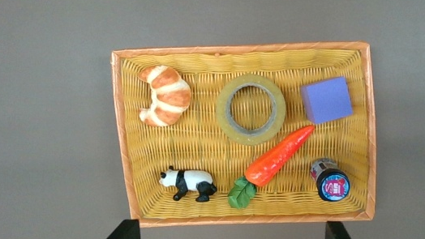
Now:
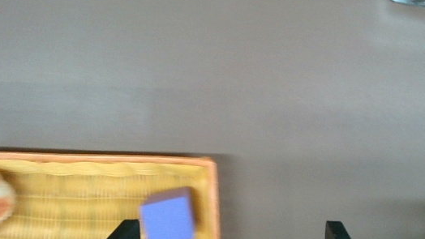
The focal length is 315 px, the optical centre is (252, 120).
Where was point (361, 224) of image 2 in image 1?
out of view
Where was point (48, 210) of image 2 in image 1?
[215, 105]
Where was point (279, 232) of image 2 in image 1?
[415, 116]
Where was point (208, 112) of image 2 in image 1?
[347, 8]
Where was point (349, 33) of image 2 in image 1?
out of view
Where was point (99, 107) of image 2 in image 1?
[250, 11]
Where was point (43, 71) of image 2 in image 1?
out of view
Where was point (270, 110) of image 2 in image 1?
[404, 3]
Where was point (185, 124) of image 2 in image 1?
[327, 21]
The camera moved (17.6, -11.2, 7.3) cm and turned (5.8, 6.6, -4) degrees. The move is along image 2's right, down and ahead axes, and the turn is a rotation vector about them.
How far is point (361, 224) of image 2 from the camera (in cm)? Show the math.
Same point in image 1: out of view, so can't triangulate
Depth by eye ≈ 51.9 cm
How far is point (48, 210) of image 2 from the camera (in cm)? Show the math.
Same point in image 1: (215, 105)
Lens distortion: small
Without the rotation = (215, 105) rotated by (-5.8, -6.6, 4) degrees = (178, 133)
Disparity in x = 178 - 48 = 130 px
Pixels from centre = 178 - 252 = -74 px
Depth = (focal length * move right - pixels from centre * move ahead) / disparity = (315 * 17.6 - (-74) * 7.3) / 130 = (5544 - (-540.2)) / 130 = 6084.2 / 130 = 46.8 cm
